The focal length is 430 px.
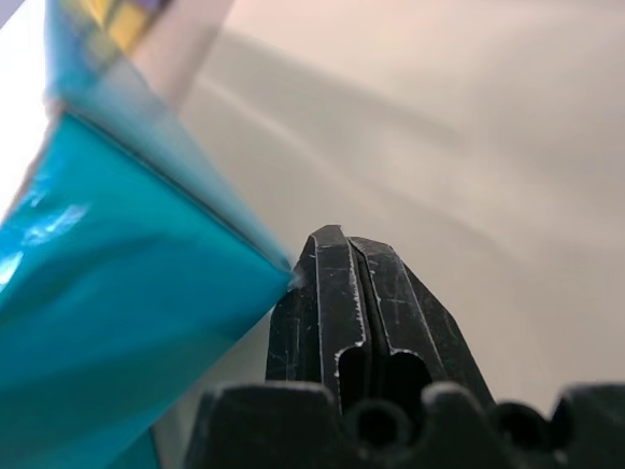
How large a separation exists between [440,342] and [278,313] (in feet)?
0.088

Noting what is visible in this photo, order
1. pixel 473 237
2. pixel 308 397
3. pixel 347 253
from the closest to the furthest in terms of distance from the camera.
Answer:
pixel 308 397
pixel 347 253
pixel 473 237

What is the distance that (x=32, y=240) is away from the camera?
0.217ft

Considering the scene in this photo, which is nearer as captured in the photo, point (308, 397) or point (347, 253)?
point (308, 397)

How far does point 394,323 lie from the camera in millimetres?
66

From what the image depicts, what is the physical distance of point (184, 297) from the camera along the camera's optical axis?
0.068 m

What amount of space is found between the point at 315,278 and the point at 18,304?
4.7 centimetres

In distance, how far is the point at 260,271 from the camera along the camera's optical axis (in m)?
0.070

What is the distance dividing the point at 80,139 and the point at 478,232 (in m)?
0.086

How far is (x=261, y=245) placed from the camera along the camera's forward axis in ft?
0.231

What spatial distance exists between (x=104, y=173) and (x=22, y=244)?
1.7 cm

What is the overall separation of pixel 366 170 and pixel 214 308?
78 mm

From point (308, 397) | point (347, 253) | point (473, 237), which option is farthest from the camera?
point (473, 237)

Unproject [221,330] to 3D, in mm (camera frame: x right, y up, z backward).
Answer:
(-16, -17, -74)

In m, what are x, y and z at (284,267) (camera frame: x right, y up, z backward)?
(-0.005, -0.006, -0.074)

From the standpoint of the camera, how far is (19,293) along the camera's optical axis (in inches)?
2.62

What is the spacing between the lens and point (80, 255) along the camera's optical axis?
67 mm

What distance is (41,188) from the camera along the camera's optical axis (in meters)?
0.066

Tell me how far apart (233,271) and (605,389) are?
0.181ft

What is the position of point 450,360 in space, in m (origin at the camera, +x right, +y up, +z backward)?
(0.020, -0.018, -0.061)

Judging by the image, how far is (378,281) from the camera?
2.90 inches

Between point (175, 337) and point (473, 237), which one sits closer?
point (175, 337)
